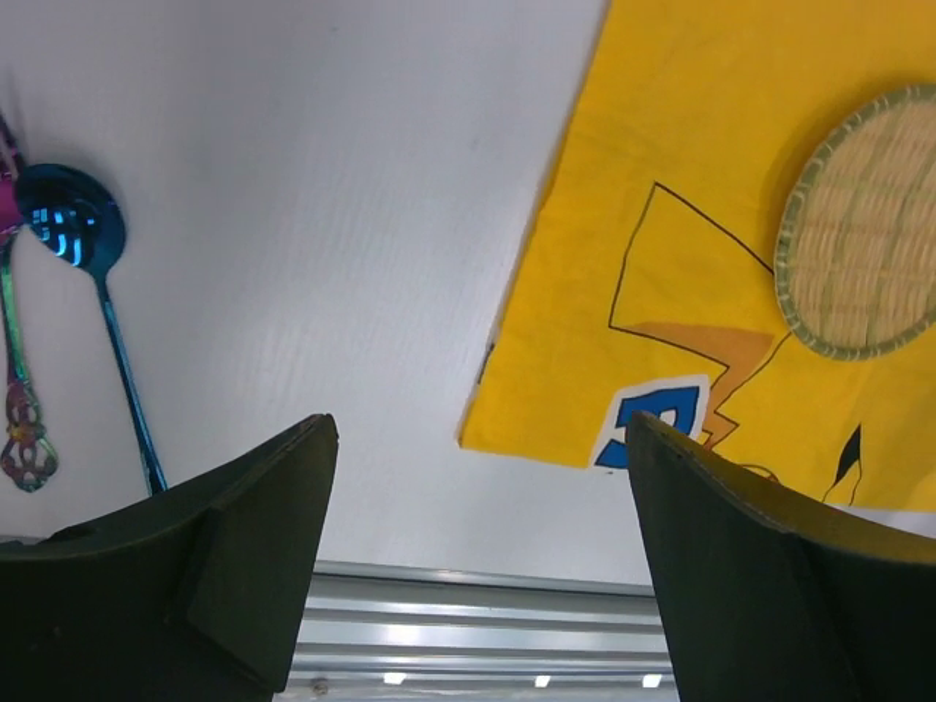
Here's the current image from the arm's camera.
<question>The fork at pixel (12, 351): how far in front of the fingers, along the direction the hand points? A rough figure will do.</question>
<answer>about 0.09 m</answer>
<question>The spoon at pixel (110, 337): how far in front of the fingers, along the direction the hand points? A rough figure will do.</question>
<answer>about 0.11 m</answer>
<question>Tell me the sideways distance I'd have to cover to line up with the fork at pixel (12, 351). A rough figure will do.</question>
<answer>left 0.23 m</answer>
<question>how far is the spoon at pixel (110, 337) off the gripper centerline, left or right? A rough figure will do.</question>
<answer>left 0.19 m</answer>
